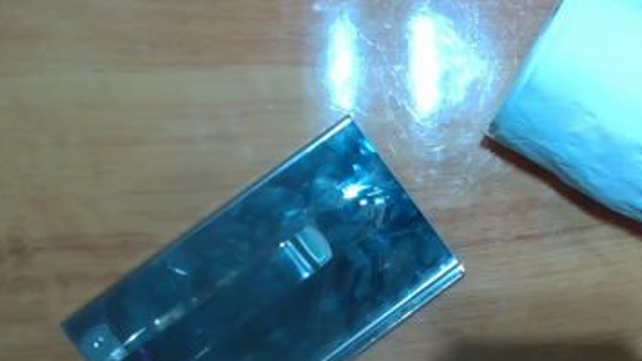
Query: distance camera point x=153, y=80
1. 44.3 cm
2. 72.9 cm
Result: 1
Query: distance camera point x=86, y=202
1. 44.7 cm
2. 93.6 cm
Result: 1
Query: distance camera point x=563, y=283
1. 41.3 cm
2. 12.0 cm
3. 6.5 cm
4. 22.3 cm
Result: 1
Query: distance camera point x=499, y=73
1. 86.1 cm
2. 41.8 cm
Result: 2
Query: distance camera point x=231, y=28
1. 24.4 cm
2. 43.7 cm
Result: 2
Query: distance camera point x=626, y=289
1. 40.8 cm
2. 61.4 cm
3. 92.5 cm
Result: 1
